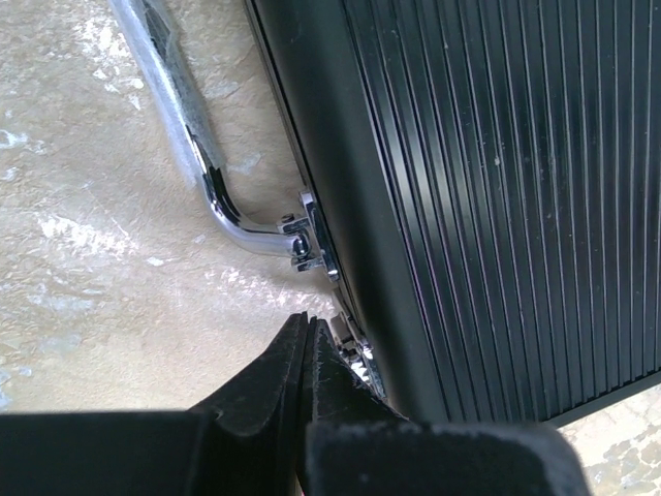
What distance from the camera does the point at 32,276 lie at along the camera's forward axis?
16.4cm

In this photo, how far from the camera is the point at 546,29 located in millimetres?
108

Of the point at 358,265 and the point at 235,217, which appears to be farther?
the point at 235,217

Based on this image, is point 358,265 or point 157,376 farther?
point 157,376

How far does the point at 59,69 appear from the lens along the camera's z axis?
14.2 centimetres

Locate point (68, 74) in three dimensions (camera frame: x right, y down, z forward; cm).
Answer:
(-8.5, -5.6, 14.3)

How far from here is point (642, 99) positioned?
121mm

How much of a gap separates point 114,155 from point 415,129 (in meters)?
0.11

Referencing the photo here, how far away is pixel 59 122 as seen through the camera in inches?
5.80

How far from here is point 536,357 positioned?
14.8cm

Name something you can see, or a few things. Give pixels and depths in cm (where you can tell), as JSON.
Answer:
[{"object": "latch", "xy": [352, 357]}, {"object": "chrome handle", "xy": [219, 197], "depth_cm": 15.9}]

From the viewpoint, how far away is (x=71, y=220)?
16.0cm

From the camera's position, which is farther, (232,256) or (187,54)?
(232,256)

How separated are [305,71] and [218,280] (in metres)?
0.10

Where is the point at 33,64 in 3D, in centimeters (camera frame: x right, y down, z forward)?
(-9.4, -5.8, 14.0)

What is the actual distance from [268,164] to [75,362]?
0.11 metres

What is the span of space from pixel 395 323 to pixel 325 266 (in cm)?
3.0

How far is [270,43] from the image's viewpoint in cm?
10.2
